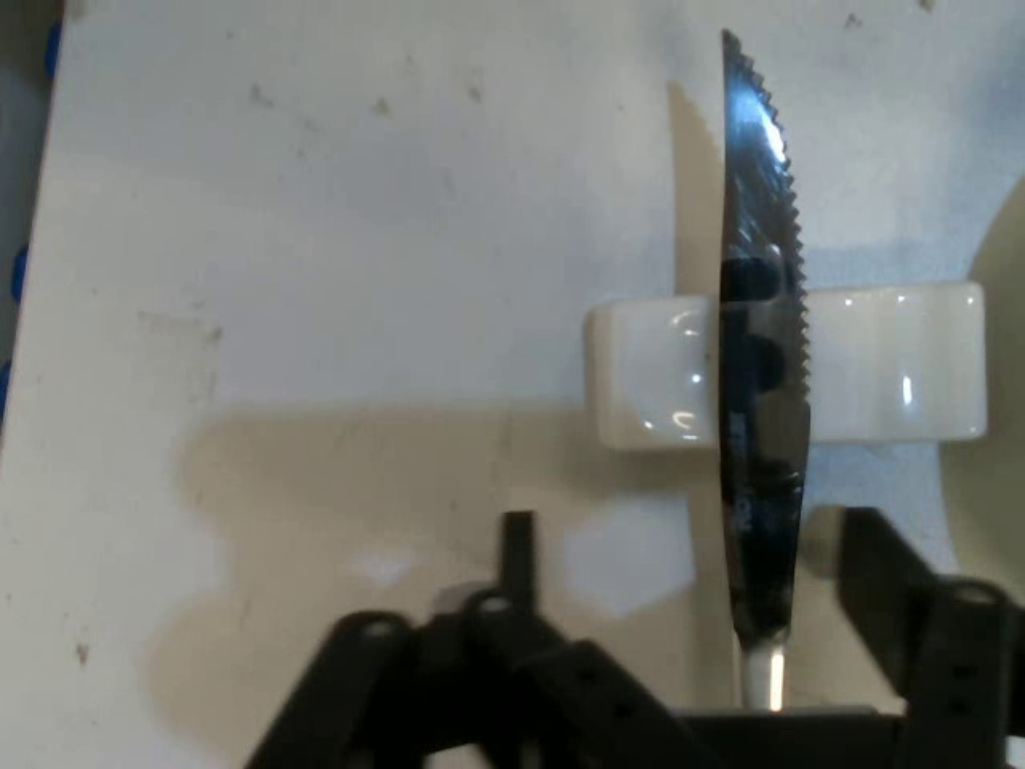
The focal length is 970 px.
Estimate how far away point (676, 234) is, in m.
0.21
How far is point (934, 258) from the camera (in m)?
0.21
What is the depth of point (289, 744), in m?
0.10
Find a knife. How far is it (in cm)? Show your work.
Pixel: (763, 332)
Endpoints: (719, 370), (806, 370)
Span in the image = 806 - 719 = 87 px
Actual span ≈ 1.6 cm
Depth = focal length * actual span / span in the image = 970 * 1.6 / 87 = 17.8 cm
